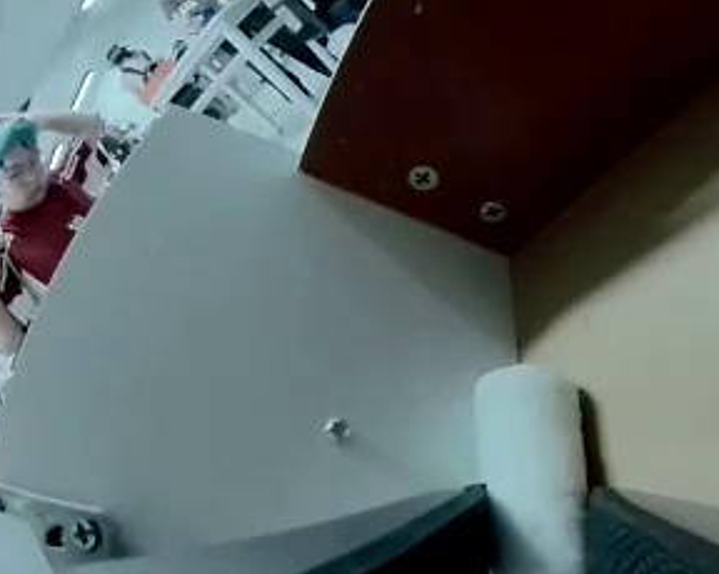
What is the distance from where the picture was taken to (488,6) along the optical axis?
0.09 m

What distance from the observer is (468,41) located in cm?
10.3

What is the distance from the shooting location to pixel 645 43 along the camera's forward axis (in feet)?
0.27

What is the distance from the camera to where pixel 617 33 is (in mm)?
83

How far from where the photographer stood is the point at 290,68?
92.90 inches

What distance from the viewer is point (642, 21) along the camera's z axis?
7.7 cm

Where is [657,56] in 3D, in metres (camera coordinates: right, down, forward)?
(0.086, -0.078, 0.083)

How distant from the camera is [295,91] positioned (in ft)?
7.11

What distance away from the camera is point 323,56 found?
91.68 inches

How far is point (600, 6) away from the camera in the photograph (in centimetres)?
7.9

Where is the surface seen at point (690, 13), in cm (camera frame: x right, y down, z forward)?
(8.6, -8.7, 6.7)
